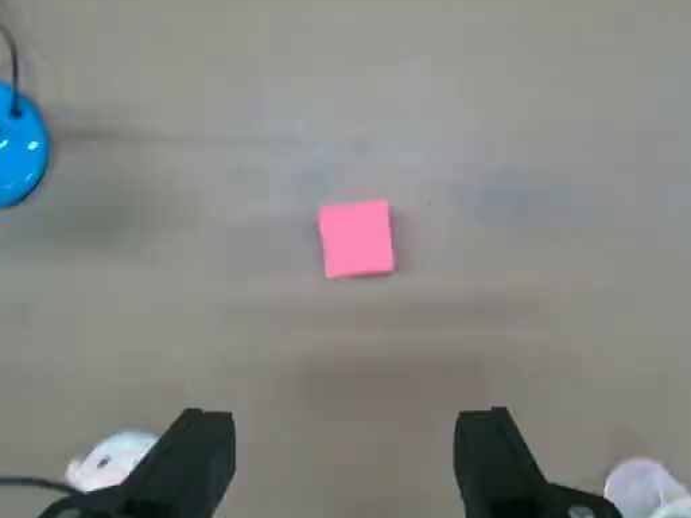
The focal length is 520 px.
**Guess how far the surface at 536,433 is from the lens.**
586 mm

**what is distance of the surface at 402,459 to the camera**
594 mm

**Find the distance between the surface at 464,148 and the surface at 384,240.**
177 mm

